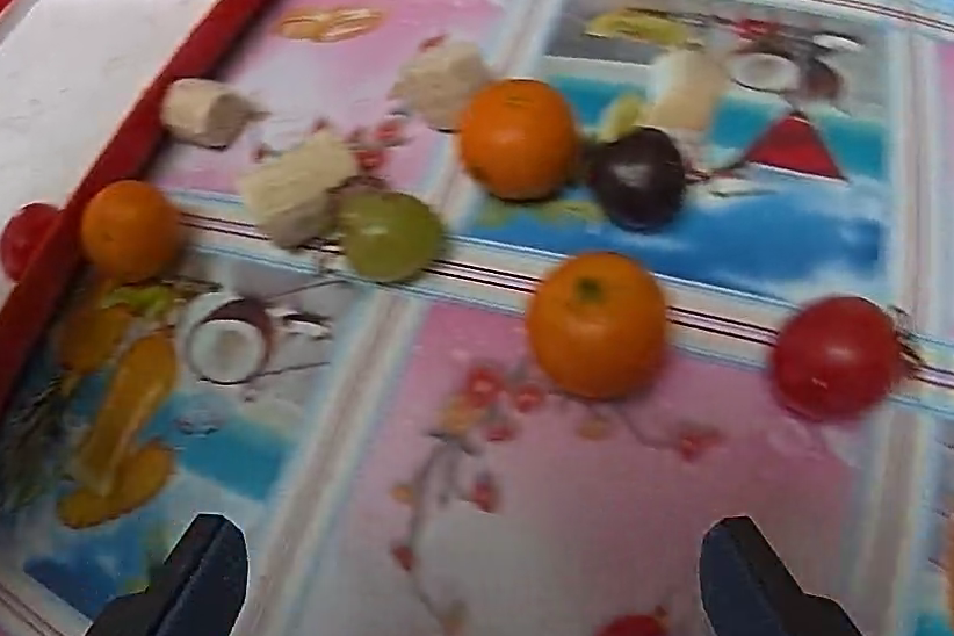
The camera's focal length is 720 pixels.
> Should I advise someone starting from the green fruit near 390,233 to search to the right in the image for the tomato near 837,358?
yes
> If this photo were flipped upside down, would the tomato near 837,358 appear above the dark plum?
yes
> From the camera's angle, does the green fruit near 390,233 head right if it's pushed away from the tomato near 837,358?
no
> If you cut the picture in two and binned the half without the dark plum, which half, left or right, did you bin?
left
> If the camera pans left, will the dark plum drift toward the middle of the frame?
no
